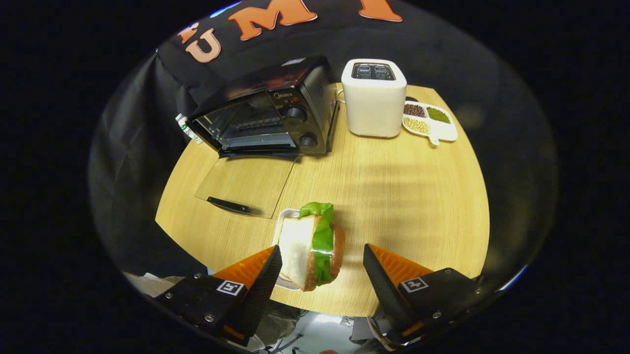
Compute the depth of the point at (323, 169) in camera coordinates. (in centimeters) 33.5 centimeters.
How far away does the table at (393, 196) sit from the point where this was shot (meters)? 0.276 meters.
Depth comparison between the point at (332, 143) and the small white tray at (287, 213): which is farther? The point at (332, 143).
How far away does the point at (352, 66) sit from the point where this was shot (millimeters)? 269 millimeters.
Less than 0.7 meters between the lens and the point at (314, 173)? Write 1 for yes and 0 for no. 1
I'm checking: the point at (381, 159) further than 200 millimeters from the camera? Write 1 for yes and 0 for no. 1
